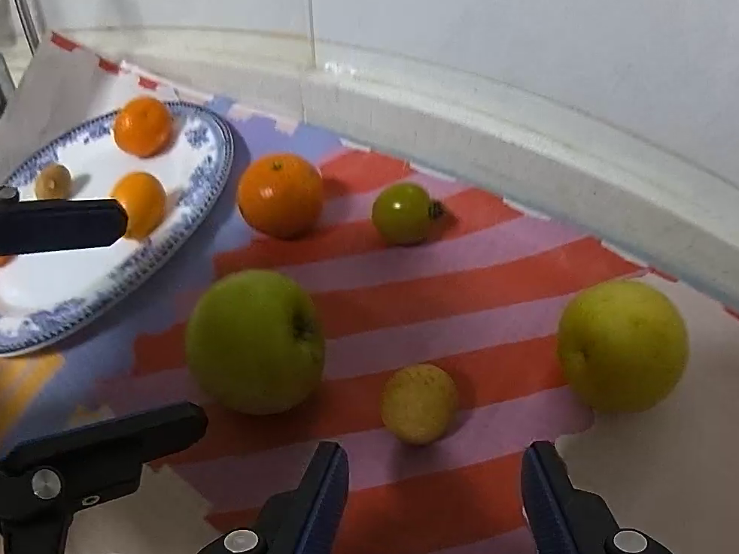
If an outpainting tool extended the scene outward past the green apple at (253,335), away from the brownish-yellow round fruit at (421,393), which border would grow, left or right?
left
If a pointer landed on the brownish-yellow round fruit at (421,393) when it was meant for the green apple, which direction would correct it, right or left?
left
